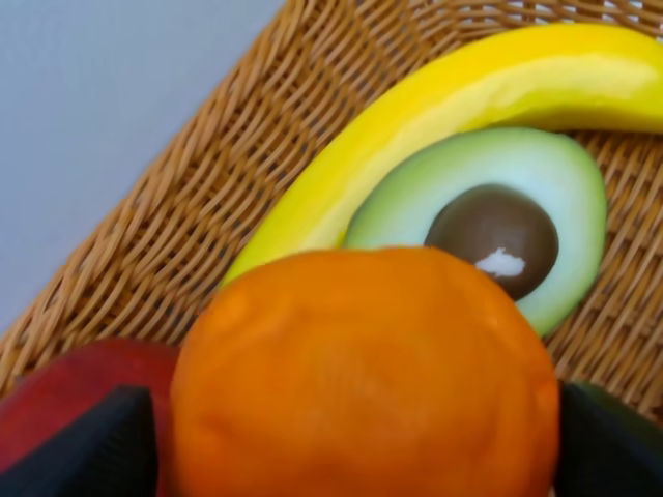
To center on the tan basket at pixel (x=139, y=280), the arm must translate left.
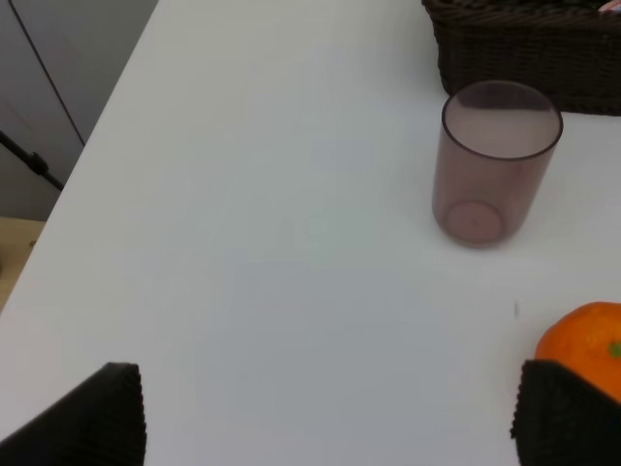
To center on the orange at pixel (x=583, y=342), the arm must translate right.
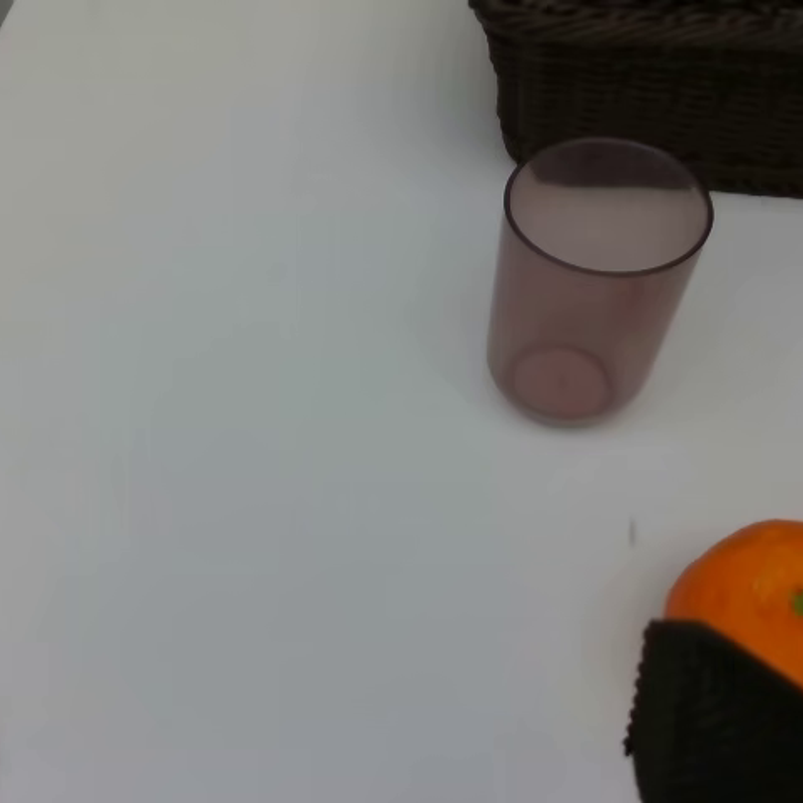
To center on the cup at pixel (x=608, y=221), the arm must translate right.
